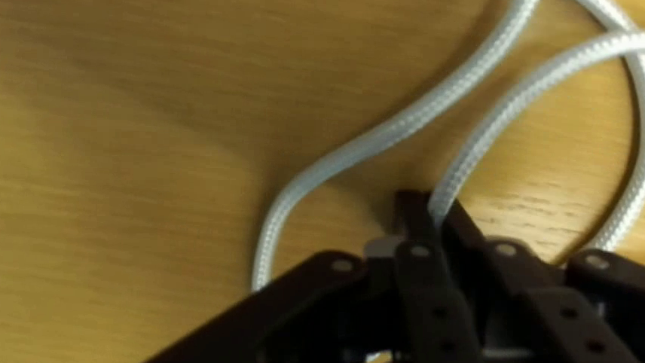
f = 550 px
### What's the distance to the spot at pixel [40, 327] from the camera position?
202 mm

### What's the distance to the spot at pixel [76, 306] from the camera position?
198 mm

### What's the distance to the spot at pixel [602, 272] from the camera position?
119 mm

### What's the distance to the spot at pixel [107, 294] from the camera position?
195 mm

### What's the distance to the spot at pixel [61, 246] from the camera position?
188 mm

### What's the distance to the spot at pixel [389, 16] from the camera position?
150 mm

